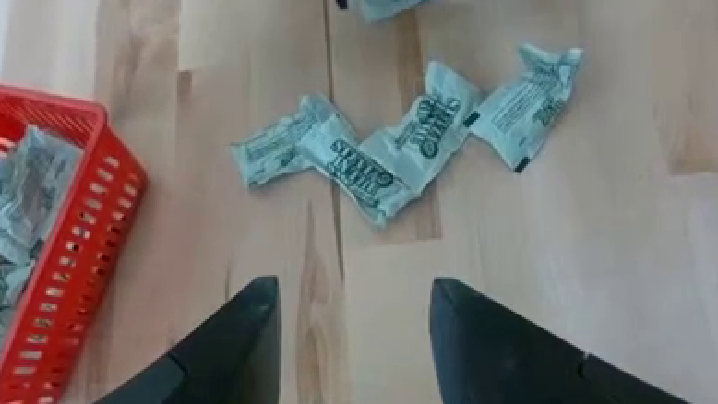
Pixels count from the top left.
Operator: What's the z-distance of pixel (41, 172) from the camera? Roughly is fine.
Robot: 28 centimeters.
Operator: Which of pixel (556, 107) and pixel (251, 375) is the camera farther from?
Robot: Pixel (556, 107).
Operator: How far is pixel (514, 187) from me, looking through this camera? Roughly is fine.
Robot: 25 centimeters.
Operator: How far away from the viewer does pixel (270, 224) sit? Roughly is fine.
Robot: 27 centimeters.
Operator: Along the viewing direction, how far away is pixel (501, 67)? Roughly is fine.
Robot: 27 centimeters.
Operator: From where this photo was taken, how far away is pixel (464, 207)? Roughly is fine.
Robot: 25 centimeters.
